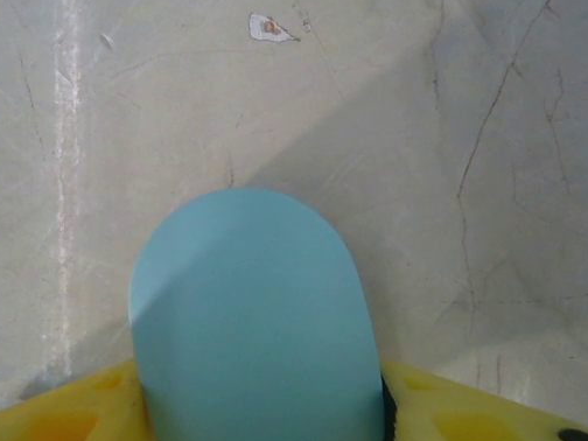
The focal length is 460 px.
the spot at (502, 103) depth value: 0.102 m
camera-to-spot at (349, 386) distance: 0.077 m
the spot at (473, 84) camera distance: 0.101 m
the spot at (210, 350) depth from viewpoint: 0.075 m
